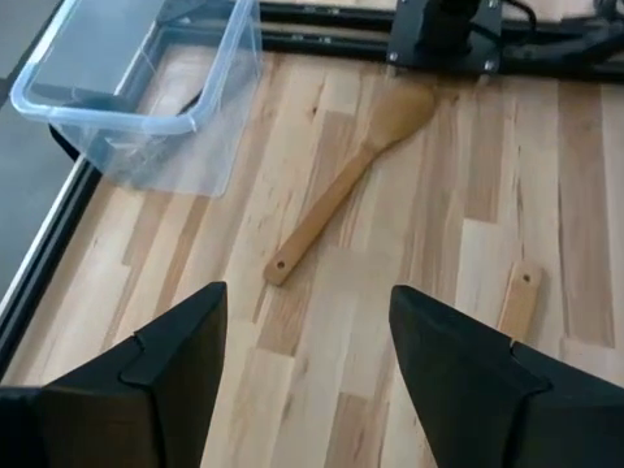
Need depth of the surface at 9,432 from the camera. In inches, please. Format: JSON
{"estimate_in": 1.3}
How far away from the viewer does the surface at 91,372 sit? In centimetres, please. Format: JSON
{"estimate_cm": 6.0}
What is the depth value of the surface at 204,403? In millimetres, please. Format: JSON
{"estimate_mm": 82}
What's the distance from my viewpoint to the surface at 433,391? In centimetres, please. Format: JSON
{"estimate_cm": 8.6}
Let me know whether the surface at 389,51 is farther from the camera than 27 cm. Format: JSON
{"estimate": true}
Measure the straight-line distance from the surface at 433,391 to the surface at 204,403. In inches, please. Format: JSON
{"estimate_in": 1.8}
